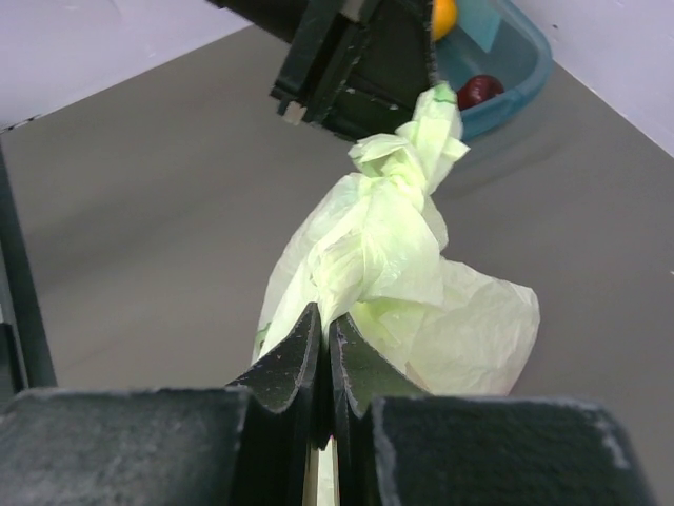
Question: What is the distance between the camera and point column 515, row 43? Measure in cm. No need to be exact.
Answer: 47 cm

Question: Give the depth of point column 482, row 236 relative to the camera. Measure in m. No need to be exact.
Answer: 0.44 m

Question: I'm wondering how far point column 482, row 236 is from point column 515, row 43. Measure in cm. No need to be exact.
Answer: 23 cm

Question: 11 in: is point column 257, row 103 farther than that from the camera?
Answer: yes

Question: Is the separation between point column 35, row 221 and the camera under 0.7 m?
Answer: yes

